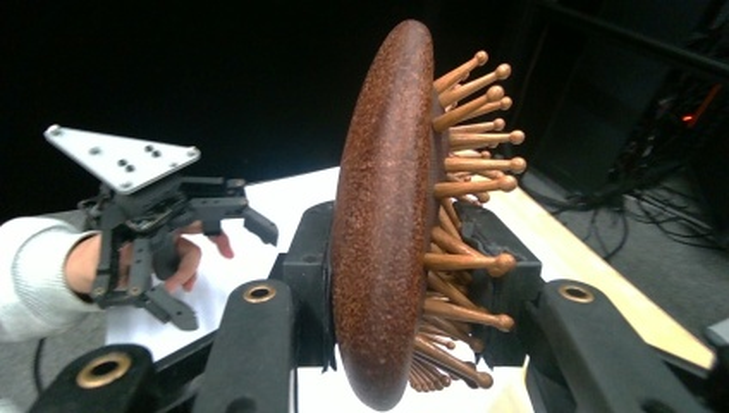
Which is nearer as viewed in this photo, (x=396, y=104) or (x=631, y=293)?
(x=396, y=104)

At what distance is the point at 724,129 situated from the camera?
1436 mm

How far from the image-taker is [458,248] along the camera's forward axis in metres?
0.081

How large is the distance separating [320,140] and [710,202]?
154.6 centimetres

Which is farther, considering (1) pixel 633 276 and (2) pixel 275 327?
(1) pixel 633 276

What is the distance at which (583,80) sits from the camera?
137.4 centimetres

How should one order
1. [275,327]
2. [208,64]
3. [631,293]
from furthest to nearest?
[208,64], [631,293], [275,327]

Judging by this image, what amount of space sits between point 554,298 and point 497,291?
0.011 metres

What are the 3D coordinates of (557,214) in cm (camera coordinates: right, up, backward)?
(80.1, -3.4, -153.7)

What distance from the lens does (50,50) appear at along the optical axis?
0.698 m

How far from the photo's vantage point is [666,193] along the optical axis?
1671 mm

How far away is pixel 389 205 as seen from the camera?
67 mm

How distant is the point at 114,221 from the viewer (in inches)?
11.26

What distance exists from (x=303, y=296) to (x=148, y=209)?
0.271 meters

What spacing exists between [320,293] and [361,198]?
0.070 ft

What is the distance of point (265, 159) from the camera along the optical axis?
112.3 cm

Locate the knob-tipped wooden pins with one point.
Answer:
(468, 162)

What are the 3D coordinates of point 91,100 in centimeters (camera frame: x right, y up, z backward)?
(-57.9, 22.4, -78.9)
